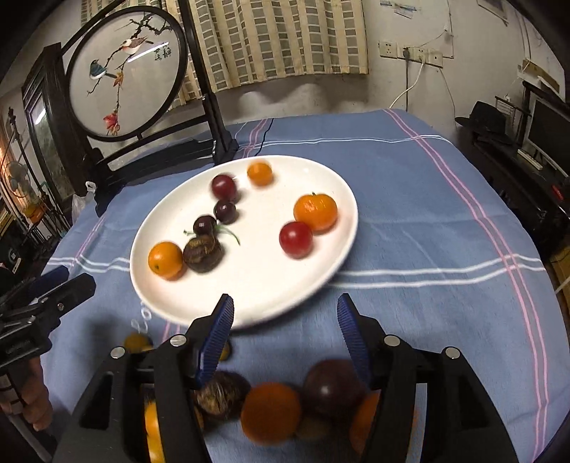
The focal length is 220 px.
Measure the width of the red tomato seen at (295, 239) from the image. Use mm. 30 mm.
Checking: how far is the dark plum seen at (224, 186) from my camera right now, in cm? 25.3 cm.
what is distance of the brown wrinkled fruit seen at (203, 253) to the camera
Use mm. 197 mm.
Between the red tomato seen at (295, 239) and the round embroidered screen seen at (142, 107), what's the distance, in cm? 106.4 cm.
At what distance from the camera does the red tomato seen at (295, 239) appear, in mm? 190 mm.
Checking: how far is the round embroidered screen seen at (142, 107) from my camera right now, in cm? 71.5 cm.
